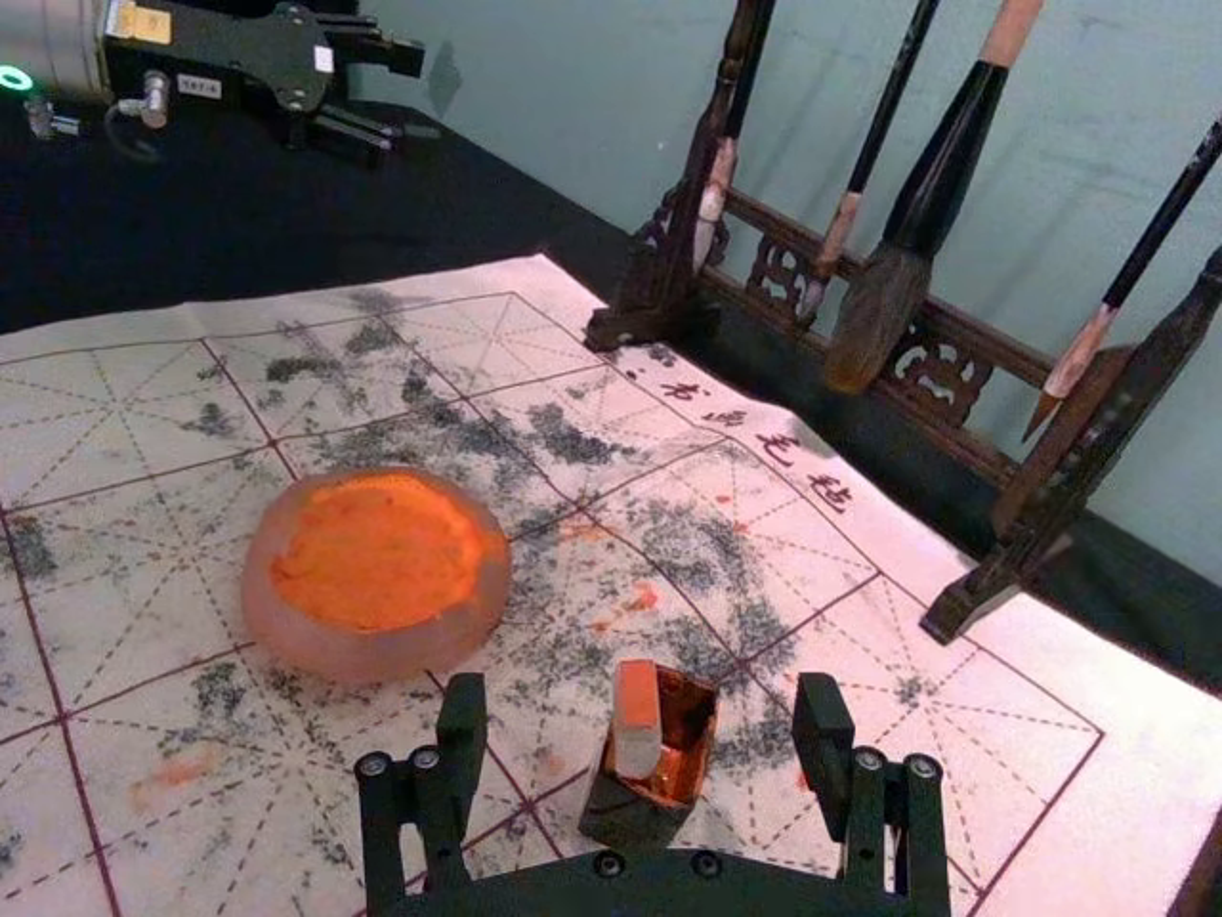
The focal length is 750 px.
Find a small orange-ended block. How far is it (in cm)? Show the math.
Pixel: (638, 705)
Opposite edges: (637, 660), (637, 778)
Size in pixels = 778 - 660 = 118 px
Actual size ≈ 2.8 cm
Depth = focal length · actual size / size in pixels = 750 · 2.8 / 118 = 17.8 cm
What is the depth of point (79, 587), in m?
0.255
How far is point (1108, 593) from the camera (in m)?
0.353
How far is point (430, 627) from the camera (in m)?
0.243
